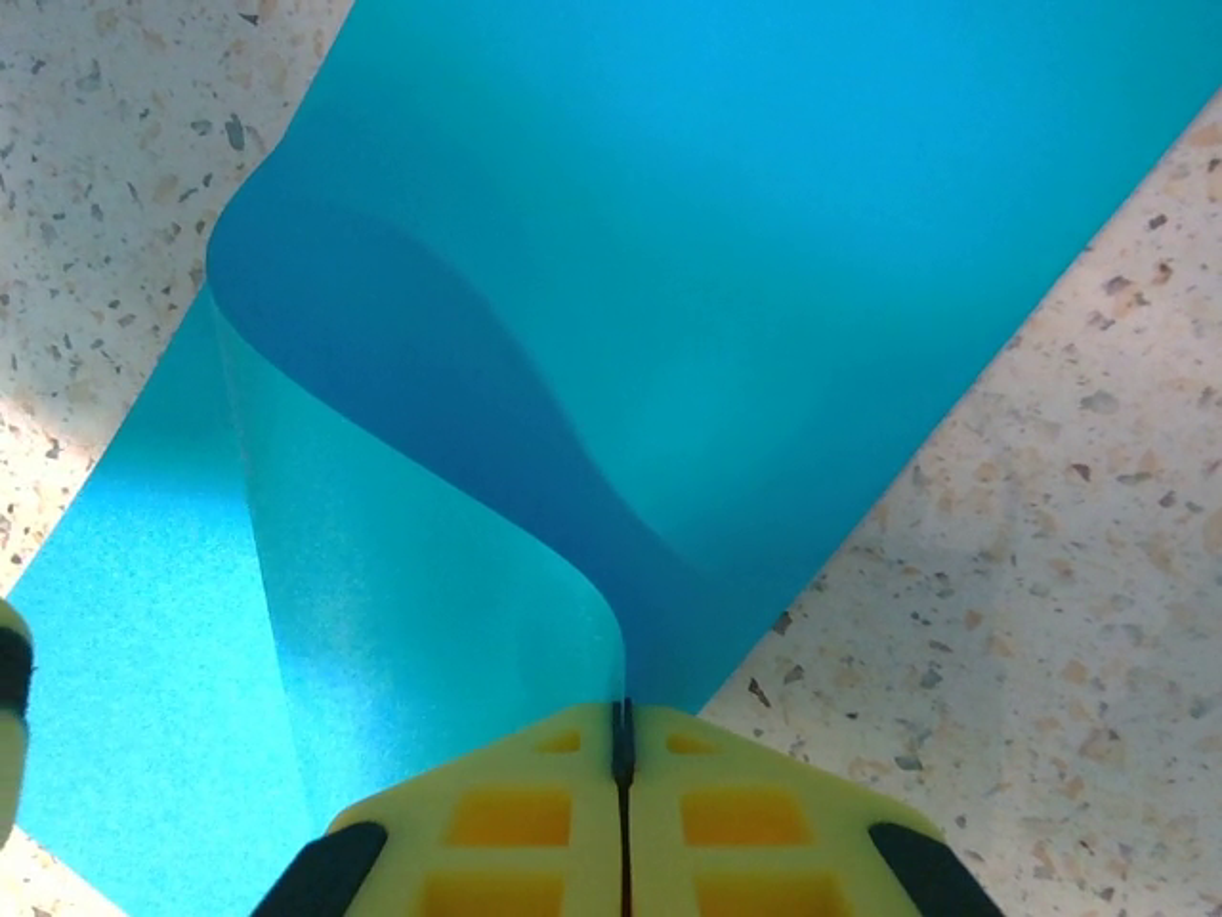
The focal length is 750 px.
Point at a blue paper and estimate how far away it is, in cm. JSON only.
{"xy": [600, 291], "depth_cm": 9.8}
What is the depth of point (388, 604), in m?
0.113
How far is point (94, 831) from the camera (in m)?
0.130
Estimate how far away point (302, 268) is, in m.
0.109
